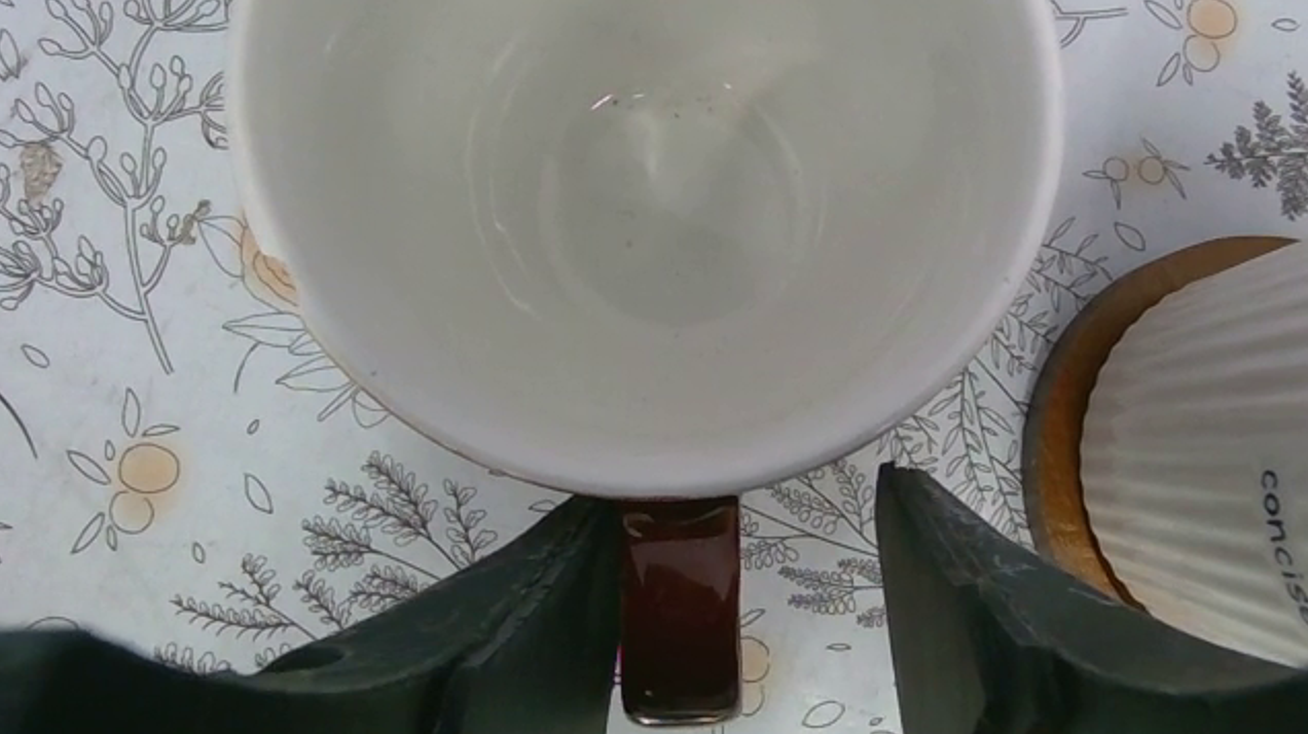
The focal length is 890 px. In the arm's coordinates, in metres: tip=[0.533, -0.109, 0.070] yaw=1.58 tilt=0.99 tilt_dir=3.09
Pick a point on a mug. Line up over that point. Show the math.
Mug: pixel (644, 107)
Where the gripper would land: (760, 486)
Offset right in the picture ≈ -0.019 m
Offset up in the picture ≈ 0.062 m
Picture right, in the arm's axes = (cos(yaw), sin(yaw)) = (cos(1.58), sin(1.58)) = (-0.009, 1.000)
Picture up, in the arm's axes = (-sin(yaw), cos(yaw)) = (-1.000, -0.009)
Move = offset right × picture right + offset up × picture up = -0.019 × (-0.009, 1.000) + 0.062 × (-1.000, -0.009) = (-0.062, -0.020) m
Goal = tip + move = (0.533, -0.109) + (-0.062, -0.020) = (0.471, -0.129) m
Length of the move = √((-0.062)² + (-0.020)²) = 0.065 m
Lined up already (within 0.02 m)? 0.065 ≥ 0.02, so no
